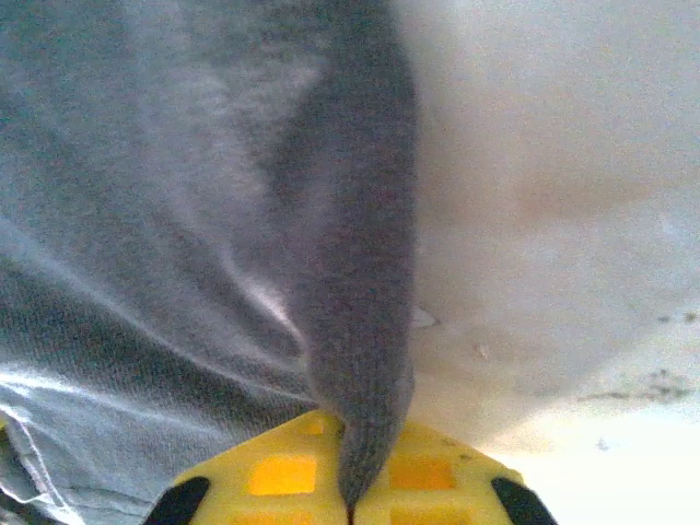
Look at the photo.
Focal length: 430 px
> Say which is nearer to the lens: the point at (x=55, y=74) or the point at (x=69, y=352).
The point at (x=55, y=74).
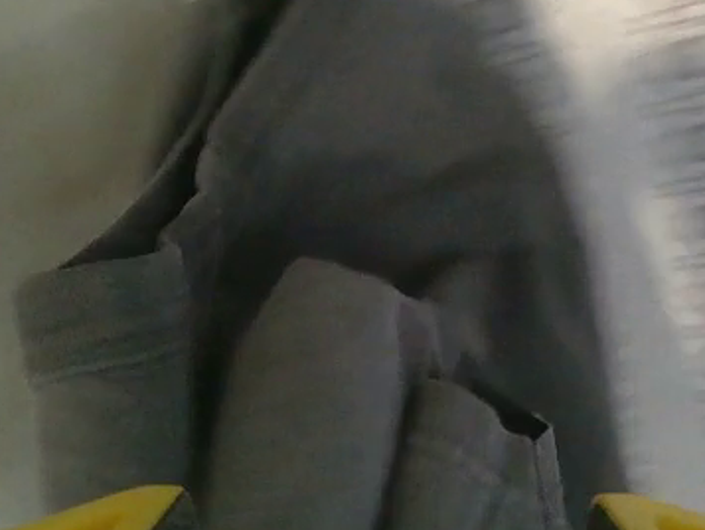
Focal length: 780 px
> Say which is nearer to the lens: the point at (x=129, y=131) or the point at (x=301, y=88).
The point at (x=301, y=88).
